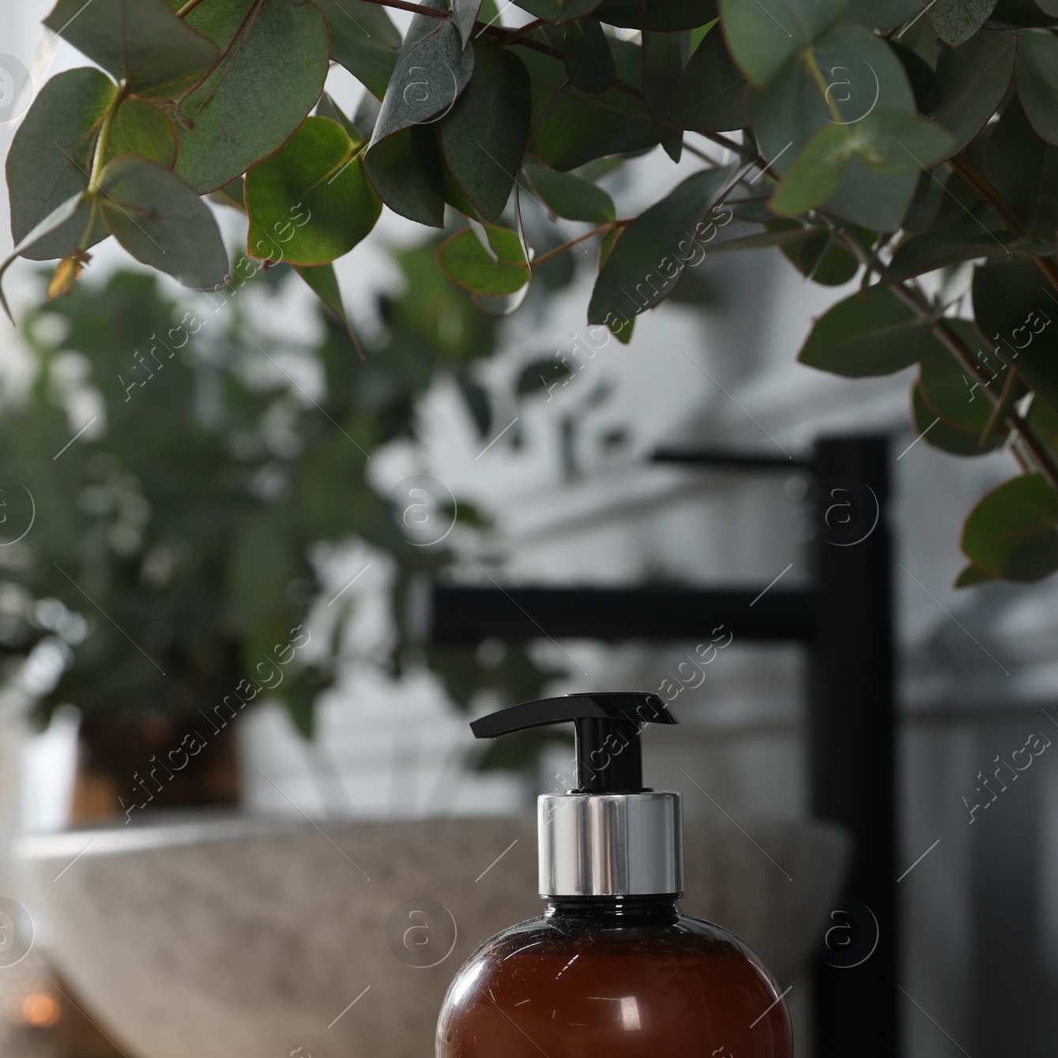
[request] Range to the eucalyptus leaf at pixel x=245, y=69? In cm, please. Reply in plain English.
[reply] Around 52.7 cm.
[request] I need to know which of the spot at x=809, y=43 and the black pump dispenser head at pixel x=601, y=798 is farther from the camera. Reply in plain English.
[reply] the black pump dispenser head at pixel x=601, y=798
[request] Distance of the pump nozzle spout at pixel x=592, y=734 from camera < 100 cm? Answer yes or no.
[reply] yes
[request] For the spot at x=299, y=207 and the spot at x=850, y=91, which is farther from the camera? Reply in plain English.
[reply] The spot at x=299, y=207, by depth.
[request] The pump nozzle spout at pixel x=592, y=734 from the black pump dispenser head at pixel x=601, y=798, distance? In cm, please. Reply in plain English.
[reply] My estimate is 1.6 cm.
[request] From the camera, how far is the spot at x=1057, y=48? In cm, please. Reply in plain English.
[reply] I'd say 54.7 cm.
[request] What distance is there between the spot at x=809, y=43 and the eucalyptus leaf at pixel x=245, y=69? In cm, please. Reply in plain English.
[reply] 12.3 cm
